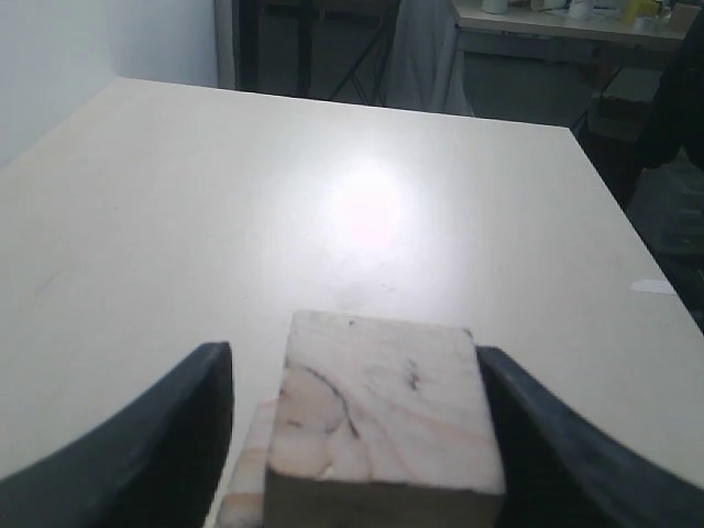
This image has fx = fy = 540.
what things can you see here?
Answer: a pale marbled block with another piece partly behind it, two dark gripper fingers, a white table, and another table with some items on it in the background.
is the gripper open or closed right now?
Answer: open, fingers spread apart
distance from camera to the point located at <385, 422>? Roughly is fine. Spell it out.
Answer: Ninety-six millimetres
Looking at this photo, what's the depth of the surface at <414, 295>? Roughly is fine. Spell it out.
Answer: Four hundred seventy-nine millimetres
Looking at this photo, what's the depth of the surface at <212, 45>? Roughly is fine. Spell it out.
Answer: One thousand two hundred ninety-four millimetres
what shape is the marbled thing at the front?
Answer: boxy, like a cube
